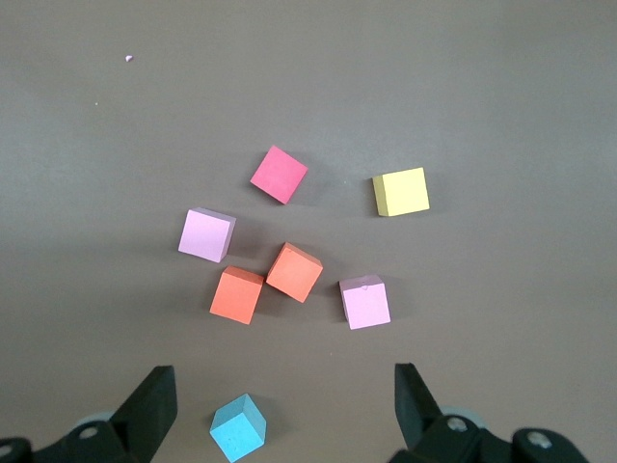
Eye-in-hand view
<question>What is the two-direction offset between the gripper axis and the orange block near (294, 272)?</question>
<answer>left 0.9 centimetres; down 3.8 centimetres</answer>
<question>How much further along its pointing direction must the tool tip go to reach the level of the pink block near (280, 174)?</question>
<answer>approximately 36.5 centimetres</answer>
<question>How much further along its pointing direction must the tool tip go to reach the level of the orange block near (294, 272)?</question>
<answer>approximately 36.1 centimetres</answer>
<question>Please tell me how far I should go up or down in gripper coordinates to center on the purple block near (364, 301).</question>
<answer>down 8.2 centimetres</answer>
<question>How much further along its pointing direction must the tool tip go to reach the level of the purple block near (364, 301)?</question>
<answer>approximately 36.6 centimetres</answer>
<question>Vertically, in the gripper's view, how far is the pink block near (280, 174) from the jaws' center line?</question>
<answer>up 9.9 centimetres</answer>
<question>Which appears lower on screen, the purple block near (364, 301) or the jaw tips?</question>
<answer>the jaw tips</answer>
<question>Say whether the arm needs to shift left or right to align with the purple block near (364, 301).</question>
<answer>right</answer>
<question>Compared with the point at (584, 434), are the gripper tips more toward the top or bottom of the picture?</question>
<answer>top</answer>
